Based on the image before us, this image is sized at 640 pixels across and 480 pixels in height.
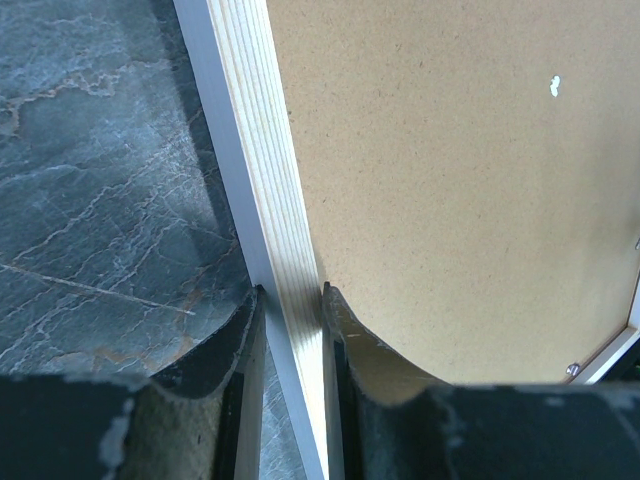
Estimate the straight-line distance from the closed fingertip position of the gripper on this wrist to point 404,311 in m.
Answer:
0.071

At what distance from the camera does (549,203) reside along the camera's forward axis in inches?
9.80

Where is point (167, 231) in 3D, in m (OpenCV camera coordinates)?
(-0.045, -0.003, 0.126)

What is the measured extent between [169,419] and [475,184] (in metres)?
0.190

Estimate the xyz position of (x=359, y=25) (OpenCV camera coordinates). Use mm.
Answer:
(12, -67, 135)

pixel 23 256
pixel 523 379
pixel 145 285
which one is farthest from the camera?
pixel 523 379

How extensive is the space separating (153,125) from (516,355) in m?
0.273

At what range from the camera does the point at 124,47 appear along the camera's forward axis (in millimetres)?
104

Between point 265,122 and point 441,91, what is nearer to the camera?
point 265,122

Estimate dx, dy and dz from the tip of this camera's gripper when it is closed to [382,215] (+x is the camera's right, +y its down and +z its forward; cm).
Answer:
(3.3, -2.8, 1.9)

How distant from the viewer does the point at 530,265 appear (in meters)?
0.261

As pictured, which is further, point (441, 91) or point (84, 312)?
point (441, 91)

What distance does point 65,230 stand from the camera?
4.31 inches

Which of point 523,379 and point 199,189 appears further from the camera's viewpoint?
point 523,379

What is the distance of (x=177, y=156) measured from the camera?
0.397 feet

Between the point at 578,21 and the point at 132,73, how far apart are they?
205 millimetres

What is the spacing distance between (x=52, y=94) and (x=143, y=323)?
2.71 inches

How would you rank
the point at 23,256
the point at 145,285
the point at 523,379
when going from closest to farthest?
1. the point at 23,256
2. the point at 145,285
3. the point at 523,379

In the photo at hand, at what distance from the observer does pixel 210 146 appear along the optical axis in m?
0.126

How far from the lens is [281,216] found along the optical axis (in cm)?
13.0

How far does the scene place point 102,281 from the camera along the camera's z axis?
12.0 cm

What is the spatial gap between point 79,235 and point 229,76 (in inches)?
2.27

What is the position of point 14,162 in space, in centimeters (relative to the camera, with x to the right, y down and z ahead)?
(-7.2, -1.8, 9.8)

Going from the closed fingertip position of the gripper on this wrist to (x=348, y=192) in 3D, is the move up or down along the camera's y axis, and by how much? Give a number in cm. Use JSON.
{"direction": "up", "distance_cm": 3.6}

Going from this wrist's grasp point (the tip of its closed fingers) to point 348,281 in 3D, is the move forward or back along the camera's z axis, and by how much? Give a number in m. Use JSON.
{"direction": "forward", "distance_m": 0.021}

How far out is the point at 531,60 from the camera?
0.637 feet
